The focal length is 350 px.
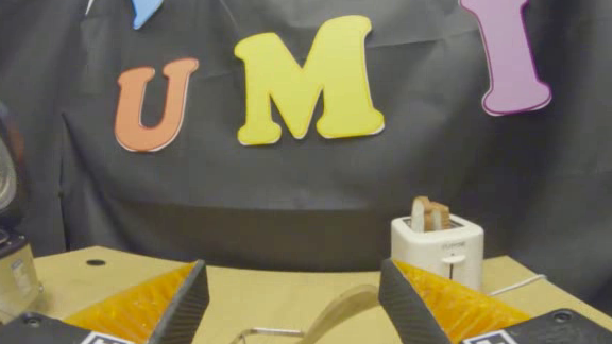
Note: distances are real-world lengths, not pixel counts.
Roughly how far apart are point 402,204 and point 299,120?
0.300 meters

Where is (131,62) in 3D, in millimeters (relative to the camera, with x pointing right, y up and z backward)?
(-572, 400, -995)

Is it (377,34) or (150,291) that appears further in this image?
(377,34)

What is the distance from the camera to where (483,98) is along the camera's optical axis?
0.611m

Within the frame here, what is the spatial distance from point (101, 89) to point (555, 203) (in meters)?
1.369

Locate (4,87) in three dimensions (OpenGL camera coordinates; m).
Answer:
(-1.065, 0.305, -0.859)

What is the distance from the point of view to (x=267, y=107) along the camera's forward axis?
0.792 m

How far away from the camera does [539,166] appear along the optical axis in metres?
0.595

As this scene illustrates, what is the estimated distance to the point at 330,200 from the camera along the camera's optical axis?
736 millimetres

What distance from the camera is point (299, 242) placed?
773 millimetres

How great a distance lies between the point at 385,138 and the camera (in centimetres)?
69.2

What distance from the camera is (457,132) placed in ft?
2.099

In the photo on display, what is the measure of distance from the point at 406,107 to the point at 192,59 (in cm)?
59.5

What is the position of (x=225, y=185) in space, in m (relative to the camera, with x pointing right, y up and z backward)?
(-0.191, -0.037, -0.827)

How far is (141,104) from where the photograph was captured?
37.64 inches

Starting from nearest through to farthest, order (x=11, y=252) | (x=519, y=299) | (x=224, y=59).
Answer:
(x=11, y=252) < (x=519, y=299) < (x=224, y=59)

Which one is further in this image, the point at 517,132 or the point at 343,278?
the point at 343,278

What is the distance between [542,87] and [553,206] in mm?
274

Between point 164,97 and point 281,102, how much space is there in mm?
381

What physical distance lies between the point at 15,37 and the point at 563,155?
1.696 meters

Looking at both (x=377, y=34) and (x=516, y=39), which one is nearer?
(x=516, y=39)

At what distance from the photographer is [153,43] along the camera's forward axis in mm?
959

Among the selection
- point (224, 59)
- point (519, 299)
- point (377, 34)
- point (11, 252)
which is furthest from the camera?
point (224, 59)
